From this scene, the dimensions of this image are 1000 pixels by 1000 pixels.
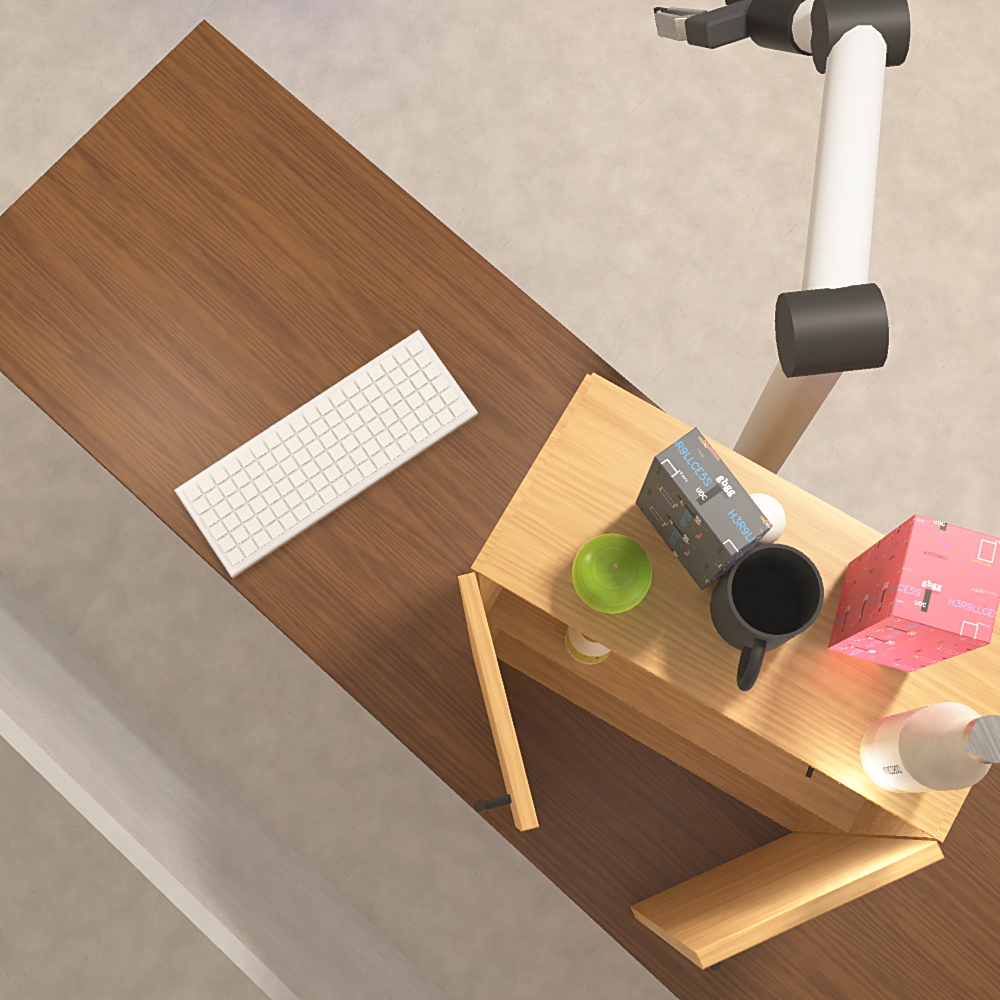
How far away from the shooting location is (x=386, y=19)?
2898 millimetres

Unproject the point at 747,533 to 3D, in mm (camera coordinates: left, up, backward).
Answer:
(-172, -23, -1030)

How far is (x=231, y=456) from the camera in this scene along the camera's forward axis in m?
1.801

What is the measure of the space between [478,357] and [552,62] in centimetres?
124.2

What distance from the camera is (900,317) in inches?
108.91

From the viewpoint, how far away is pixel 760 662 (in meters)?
1.089

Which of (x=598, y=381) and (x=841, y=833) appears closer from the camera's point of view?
(x=598, y=381)

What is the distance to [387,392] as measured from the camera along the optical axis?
1817 mm

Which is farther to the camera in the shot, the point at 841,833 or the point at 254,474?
the point at 254,474

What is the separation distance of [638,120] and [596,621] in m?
1.878

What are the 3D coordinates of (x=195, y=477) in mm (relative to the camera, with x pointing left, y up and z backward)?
(369, 27, -1796)

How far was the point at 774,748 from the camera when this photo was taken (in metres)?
1.444

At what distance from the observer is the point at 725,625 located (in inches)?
44.61

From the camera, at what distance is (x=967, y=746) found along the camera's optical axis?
0.937 m

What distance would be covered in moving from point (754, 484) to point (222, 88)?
1.053 metres

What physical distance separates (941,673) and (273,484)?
35.30 inches

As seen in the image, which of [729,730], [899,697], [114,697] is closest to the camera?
[899,697]
